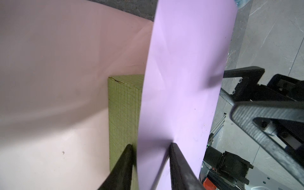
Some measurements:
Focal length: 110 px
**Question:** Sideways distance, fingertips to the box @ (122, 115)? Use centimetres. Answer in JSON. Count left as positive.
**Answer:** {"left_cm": 2.5}

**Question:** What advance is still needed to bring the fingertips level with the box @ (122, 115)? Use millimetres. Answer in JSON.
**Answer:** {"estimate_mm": 16}

